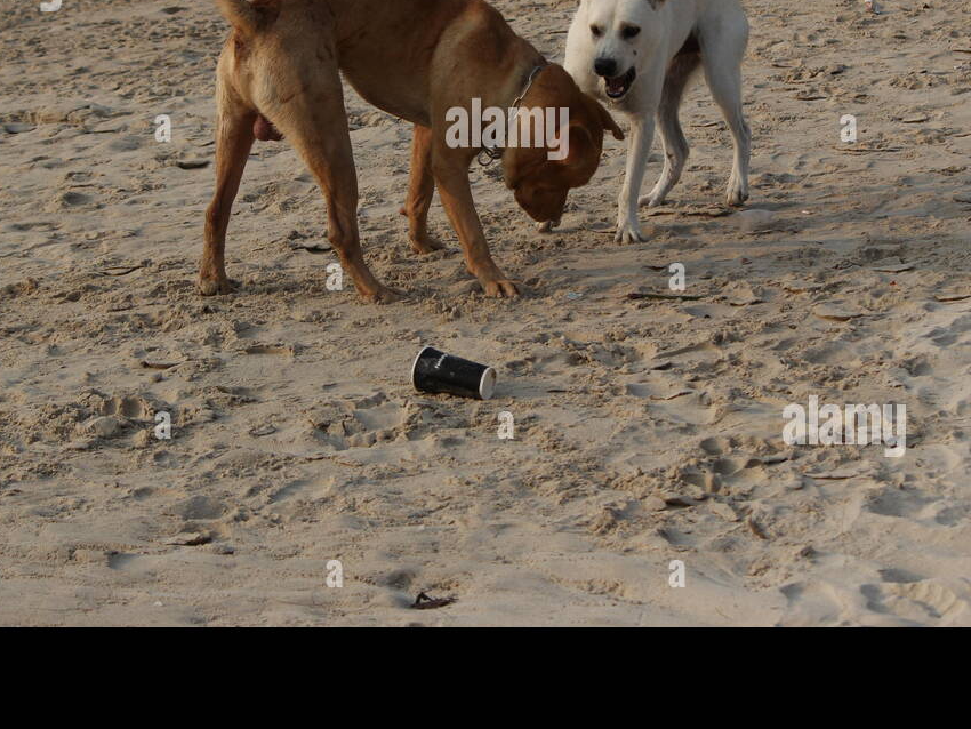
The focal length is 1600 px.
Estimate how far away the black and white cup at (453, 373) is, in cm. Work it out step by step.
Endpoints: (412, 367), (495, 381)
Physical size ≈ 23.9 cm
Size in the image = √((495 - 412)² + (381 - 367)²) = 84 px
Depth = focal length × physical size / size in the image = 1600 × 23.9 / 84 = 455.2 cm
